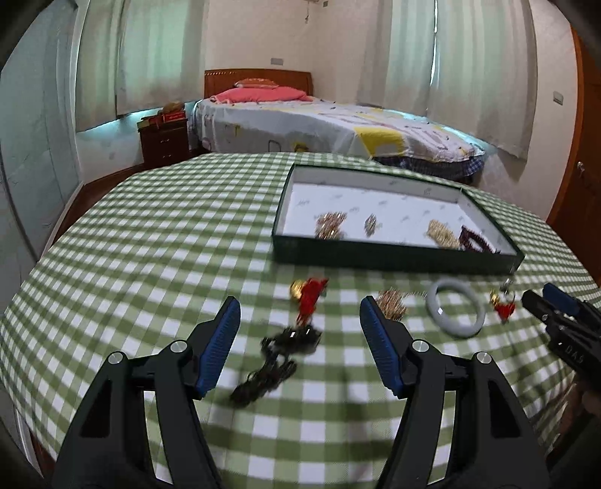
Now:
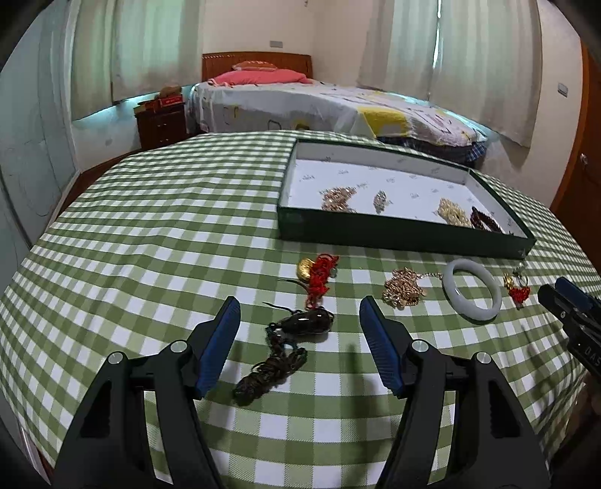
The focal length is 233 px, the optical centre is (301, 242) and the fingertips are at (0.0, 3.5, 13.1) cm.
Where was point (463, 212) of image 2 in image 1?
[451, 232]
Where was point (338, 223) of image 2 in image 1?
[329, 247]
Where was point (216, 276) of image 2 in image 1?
[217, 295]
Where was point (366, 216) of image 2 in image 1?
[355, 241]
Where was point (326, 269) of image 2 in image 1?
[316, 291]
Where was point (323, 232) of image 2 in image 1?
[316, 256]
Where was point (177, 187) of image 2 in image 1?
[181, 209]
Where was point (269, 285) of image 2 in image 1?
[265, 304]
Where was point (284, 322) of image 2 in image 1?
[277, 336]
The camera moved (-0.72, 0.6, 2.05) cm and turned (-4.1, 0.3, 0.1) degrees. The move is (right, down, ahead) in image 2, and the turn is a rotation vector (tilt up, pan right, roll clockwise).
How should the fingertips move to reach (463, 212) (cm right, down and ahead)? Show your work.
Match in image 1: (451, 232)
Lens distortion: too large to triangulate
Depth ≈ 25.1 cm
Right of the camera ≈ 21.6 cm
Down from the camera ≈ -4.1 cm
Offset = (right, down, depth) - fingertips = (21.6, -4.1, 25.1) - (0.0, 3.5, 13.1) = (21.6, -7.6, 12.0) cm
Is that point where the fingertips would close? no
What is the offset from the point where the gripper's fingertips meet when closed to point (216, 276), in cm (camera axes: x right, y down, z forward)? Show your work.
Match in image 1: (217, 295)
Lens distortion: small
Without the rotation = (217, 295) rotated by (4.1, -0.3, -0.1) degrees = (217, 278)
Parallax in y = 278 - 276 = 2 px, too small to triangulate
Depth ≈ 17.3 cm
Right of the camera ≈ -6.7 cm
Down from the camera ≈ 2.6 cm
Offset = (right, down, depth) - fingertips = (-6.7, 2.6, 17.3) - (0.0, 3.5, 13.1) = (-6.7, -0.9, 4.2) cm
Is that point where the fingertips would close? no
